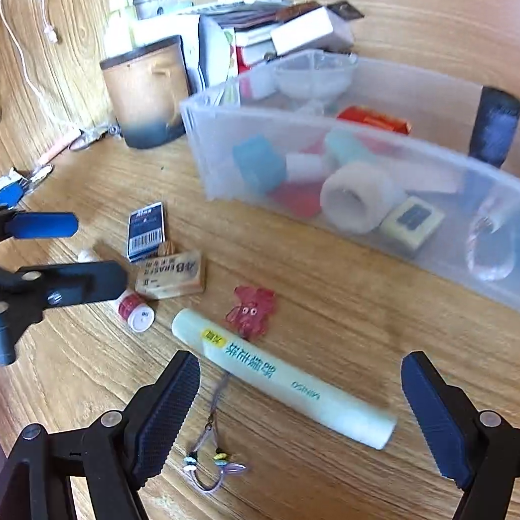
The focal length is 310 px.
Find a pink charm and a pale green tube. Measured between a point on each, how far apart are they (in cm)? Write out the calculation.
Pink charm: pixel (258, 303), depth: about 15.8 cm
Pale green tube: pixel (338, 411), depth: about 10.8 cm
Difference across the image: about 5.2 cm
Depth difference = 15.8 - 10.8 = 5.0 cm
Straight-line distance = sqrt(difference across the image^2 + depth difference^2) = sqrt(5.2^2 + 5.0^2) = 7.2 cm
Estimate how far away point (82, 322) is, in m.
0.15
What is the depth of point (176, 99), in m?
0.23
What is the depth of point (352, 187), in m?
0.15
